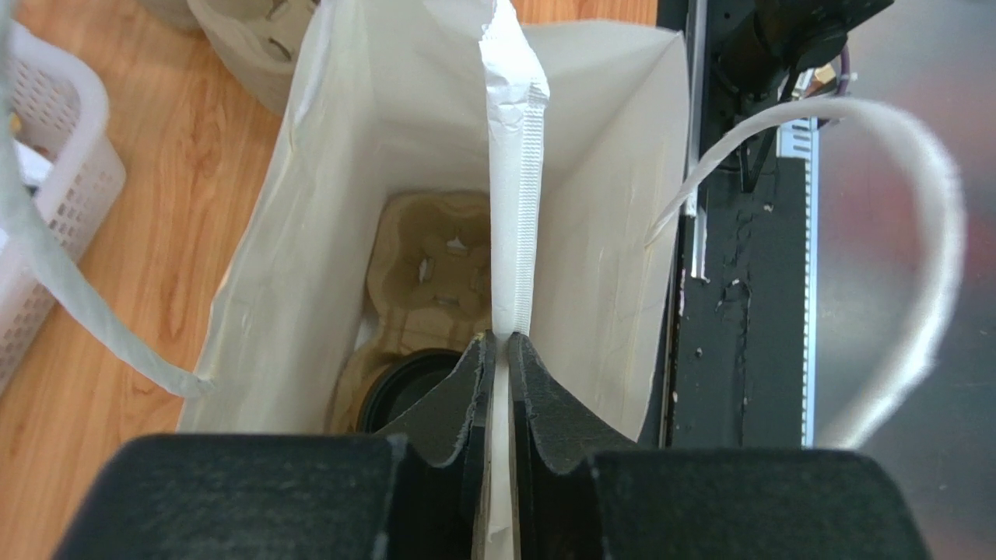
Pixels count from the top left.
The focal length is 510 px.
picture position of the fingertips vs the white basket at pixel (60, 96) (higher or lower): lower
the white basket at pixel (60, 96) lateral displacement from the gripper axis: left by 11 inches
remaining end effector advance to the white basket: 8 inches
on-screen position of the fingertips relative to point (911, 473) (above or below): above
